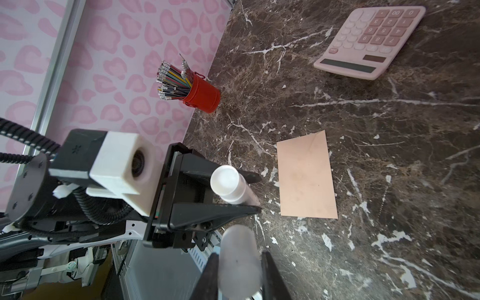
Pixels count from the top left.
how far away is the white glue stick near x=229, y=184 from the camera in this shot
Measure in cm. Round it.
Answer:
approximately 13cm
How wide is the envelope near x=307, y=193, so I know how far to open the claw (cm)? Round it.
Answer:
approximately 11cm
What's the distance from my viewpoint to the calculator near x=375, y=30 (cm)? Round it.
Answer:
approximately 31cm
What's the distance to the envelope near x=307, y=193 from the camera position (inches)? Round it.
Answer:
approximately 14in
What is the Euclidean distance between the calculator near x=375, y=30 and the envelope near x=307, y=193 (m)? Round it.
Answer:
approximately 0.31m
